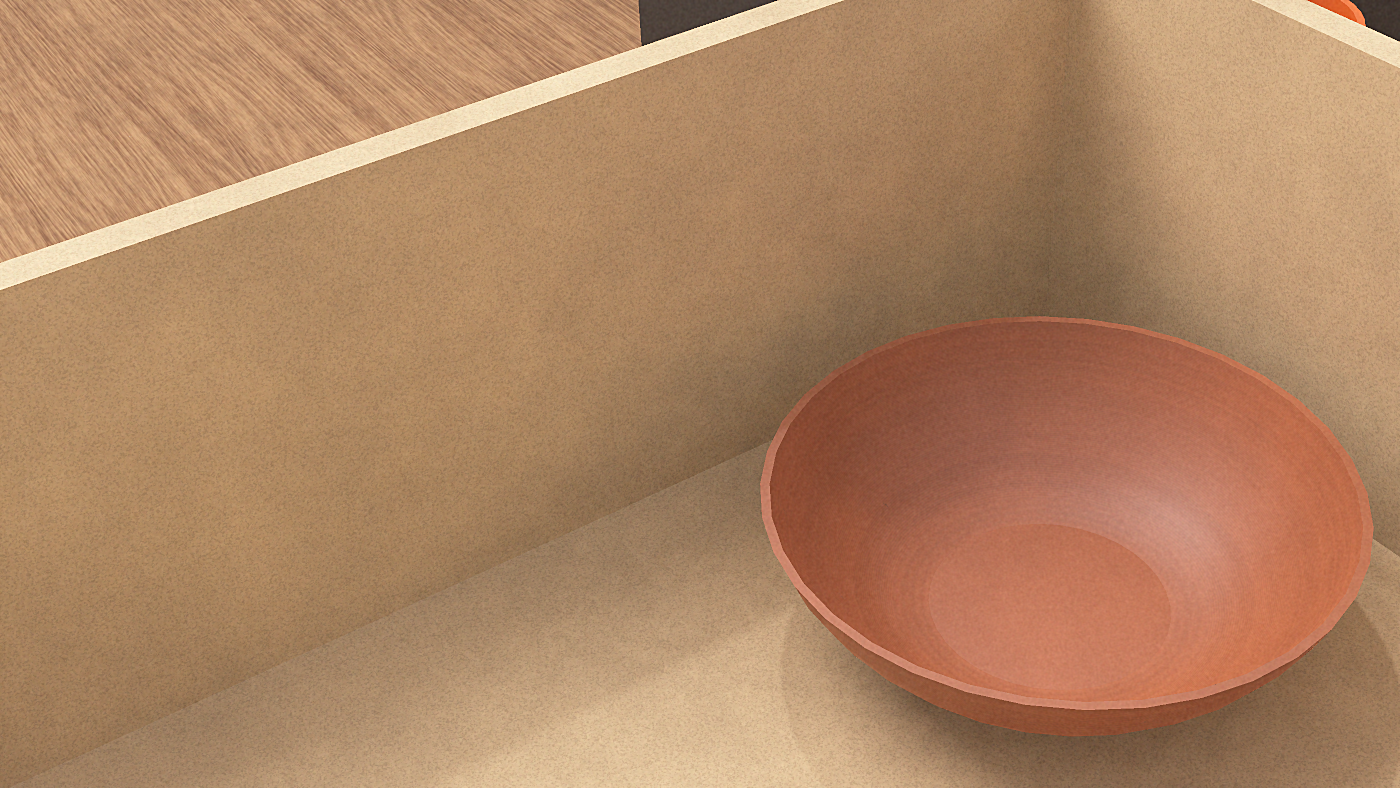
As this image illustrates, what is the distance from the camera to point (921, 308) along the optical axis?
0.71 m

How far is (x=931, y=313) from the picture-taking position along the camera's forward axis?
711mm

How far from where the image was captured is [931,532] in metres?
0.64

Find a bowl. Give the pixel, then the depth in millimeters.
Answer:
(1065, 522), 646 millimeters

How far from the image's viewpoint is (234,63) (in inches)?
105.15

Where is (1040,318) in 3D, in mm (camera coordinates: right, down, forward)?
(119, -26, 659)

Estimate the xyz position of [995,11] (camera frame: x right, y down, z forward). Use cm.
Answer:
(10.2, -13.2, 65.0)

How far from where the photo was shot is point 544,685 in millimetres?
601

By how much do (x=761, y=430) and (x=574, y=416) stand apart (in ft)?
0.28

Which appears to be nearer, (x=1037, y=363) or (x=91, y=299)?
(x=91, y=299)

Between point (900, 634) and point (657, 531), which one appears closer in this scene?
point (900, 634)

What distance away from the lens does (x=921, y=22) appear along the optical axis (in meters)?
0.63

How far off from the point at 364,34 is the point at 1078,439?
222.4cm

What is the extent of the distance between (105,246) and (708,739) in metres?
0.23

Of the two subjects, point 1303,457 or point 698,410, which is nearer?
point 1303,457

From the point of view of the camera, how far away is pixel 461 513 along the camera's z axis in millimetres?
626

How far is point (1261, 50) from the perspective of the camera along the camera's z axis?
23.63 inches

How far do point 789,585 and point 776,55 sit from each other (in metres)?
0.18
